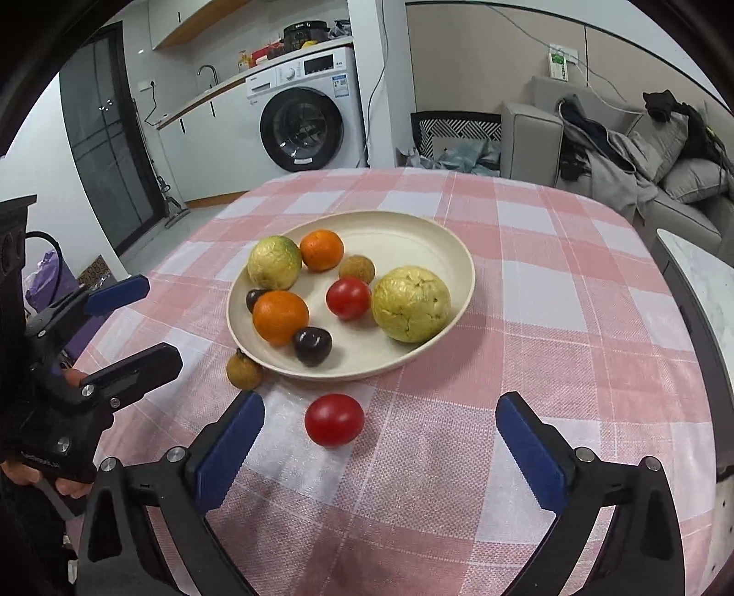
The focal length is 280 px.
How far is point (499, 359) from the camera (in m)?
0.179
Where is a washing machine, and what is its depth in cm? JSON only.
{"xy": [303, 124], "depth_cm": 128.4}
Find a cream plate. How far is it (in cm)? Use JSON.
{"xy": [413, 220], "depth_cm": 27.1}
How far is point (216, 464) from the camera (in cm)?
6.5
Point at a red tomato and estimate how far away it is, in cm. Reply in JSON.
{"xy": [347, 298], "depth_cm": 19.9}
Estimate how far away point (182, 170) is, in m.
1.691
